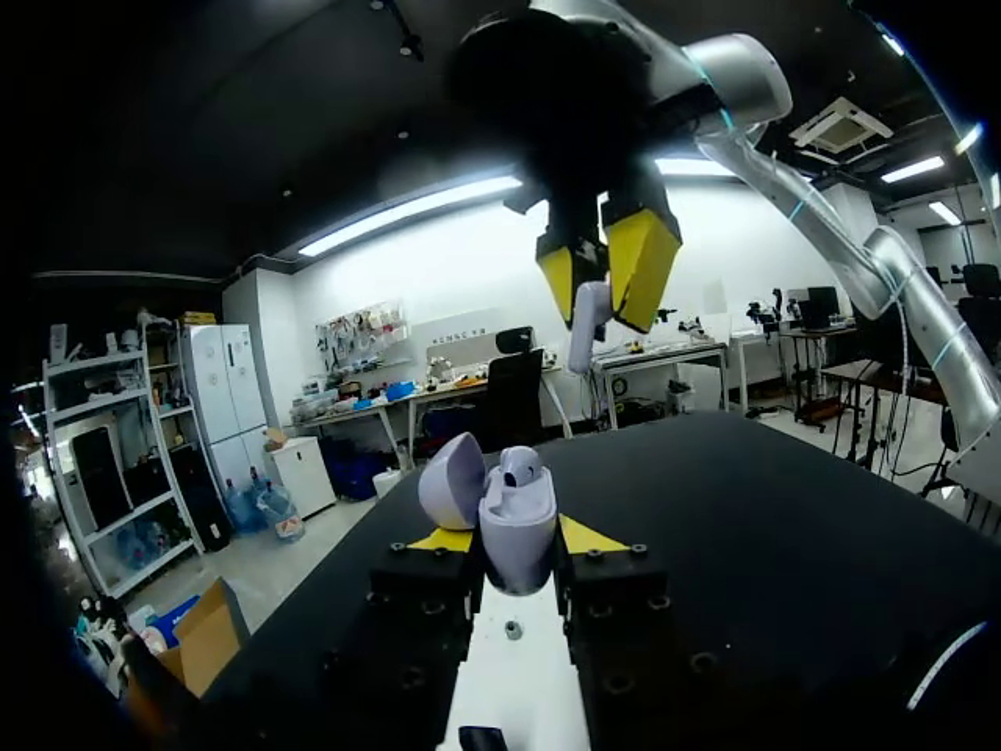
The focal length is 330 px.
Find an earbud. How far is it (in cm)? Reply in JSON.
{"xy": [520, 460], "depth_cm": 11.3}
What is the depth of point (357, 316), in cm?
310.8
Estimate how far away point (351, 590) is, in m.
0.271
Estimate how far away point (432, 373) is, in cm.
305.1
